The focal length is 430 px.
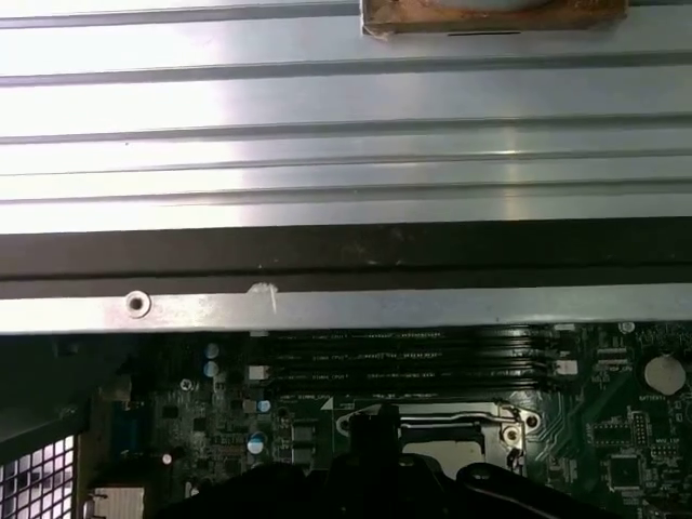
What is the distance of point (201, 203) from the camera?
0.262 m

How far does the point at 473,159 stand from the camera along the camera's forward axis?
0.846 ft

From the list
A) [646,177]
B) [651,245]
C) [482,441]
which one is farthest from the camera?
[646,177]

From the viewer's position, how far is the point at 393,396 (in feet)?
0.722

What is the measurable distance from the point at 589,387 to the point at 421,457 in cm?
15.2

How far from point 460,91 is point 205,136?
157mm

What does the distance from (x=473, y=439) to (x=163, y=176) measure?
229 millimetres

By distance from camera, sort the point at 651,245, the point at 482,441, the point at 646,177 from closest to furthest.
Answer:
the point at 651,245 → the point at 482,441 → the point at 646,177

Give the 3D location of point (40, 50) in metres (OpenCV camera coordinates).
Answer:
(-0.189, -0.134, 0.264)

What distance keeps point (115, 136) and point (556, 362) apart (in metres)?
0.278

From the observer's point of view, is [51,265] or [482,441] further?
[482,441]

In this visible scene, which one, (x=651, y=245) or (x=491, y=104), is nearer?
(x=651, y=245)

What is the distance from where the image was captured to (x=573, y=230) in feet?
0.247

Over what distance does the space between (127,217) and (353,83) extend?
6.32 inches

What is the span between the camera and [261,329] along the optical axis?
0.077 m

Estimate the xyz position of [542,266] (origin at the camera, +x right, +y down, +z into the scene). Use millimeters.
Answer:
(35, 0, 76)

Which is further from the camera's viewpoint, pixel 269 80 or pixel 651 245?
pixel 269 80

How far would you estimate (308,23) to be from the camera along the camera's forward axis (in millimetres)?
263

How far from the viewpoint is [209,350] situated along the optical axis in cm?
21.9

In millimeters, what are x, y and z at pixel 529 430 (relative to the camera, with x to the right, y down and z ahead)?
(94, 85, 217)

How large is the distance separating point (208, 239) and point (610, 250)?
72 mm

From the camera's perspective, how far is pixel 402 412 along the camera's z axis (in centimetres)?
21.9

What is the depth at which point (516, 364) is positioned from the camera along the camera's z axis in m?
0.219
